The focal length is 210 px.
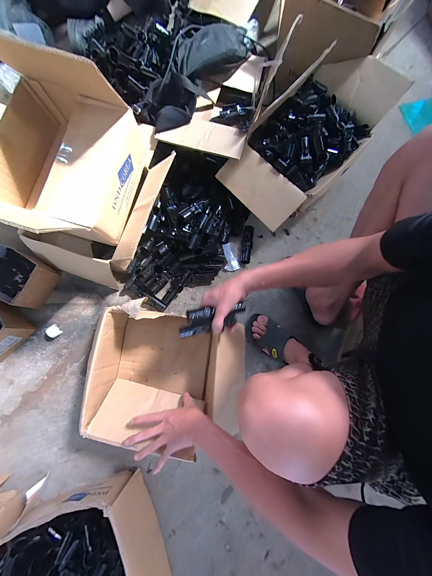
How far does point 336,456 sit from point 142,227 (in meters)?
0.520

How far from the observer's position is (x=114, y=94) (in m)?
0.431

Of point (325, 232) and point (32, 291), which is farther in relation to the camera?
point (325, 232)

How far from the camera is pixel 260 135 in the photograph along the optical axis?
2.128ft

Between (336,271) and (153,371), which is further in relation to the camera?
(153,371)

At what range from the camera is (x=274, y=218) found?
25.18 inches

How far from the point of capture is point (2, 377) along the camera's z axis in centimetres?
62.5

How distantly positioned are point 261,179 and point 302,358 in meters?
0.530

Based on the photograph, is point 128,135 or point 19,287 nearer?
point 128,135

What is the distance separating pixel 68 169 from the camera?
1.599ft

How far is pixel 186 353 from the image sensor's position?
638 mm

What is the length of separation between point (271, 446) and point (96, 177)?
609 mm

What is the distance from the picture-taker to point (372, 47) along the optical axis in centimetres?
62.8

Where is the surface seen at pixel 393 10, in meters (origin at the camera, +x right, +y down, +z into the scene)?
(0.702, -1.093, 0.818)

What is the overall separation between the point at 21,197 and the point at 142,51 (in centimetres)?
59.4

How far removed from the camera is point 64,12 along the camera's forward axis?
0.796 m

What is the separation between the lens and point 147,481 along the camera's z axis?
1.914 ft

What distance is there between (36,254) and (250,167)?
71.5 centimetres

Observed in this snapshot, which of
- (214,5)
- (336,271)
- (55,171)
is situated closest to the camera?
(336,271)

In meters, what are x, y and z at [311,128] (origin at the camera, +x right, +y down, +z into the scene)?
(0.280, -0.469, 0.611)

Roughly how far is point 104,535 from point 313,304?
0.752m

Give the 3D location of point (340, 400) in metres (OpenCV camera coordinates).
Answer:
(0.148, 0.133, 0.246)

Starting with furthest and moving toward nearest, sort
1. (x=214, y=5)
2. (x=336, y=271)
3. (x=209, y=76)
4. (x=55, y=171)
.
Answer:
(x=214, y=5)
(x=209, y=76)
(x=55, y=171)
(x=336, y=271)
